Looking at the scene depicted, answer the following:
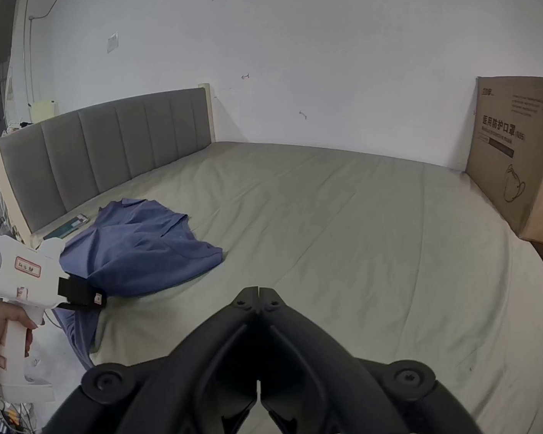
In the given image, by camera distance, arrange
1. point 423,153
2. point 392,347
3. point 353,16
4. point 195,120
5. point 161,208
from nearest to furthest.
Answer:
point 392,347, point 161,208, point 353,16, point 423,153, point 195,120

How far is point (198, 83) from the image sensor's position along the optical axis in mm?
1175

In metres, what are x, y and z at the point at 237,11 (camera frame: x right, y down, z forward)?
(-0.169, -1.145, 0.846)

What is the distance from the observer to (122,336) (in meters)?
0.251

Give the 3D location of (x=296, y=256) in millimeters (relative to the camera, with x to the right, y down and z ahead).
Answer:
(48, 76, 417)

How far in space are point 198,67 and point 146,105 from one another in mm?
559

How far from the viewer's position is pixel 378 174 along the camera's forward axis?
0.768 meters

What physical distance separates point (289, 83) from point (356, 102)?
361mm

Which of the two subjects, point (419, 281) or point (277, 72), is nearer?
point (419, 281)

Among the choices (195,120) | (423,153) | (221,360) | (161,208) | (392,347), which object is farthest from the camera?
(195,120)

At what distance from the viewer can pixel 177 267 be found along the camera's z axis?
38.1 cm

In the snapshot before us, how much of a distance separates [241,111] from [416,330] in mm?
1283

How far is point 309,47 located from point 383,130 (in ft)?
1.829

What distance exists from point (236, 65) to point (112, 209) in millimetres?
1022

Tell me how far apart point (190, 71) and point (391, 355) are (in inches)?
63.35

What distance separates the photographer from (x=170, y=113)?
36.70 inches

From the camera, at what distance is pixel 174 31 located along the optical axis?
1.009 metres

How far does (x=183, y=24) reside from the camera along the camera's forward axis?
0.969m

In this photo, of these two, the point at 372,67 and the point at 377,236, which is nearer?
the point at 377,236

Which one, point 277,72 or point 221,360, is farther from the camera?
point 277,72

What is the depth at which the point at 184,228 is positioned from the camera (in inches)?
19.65

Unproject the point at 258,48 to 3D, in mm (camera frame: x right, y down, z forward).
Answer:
(-55, -907, 946)

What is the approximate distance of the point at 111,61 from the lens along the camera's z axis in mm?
1299
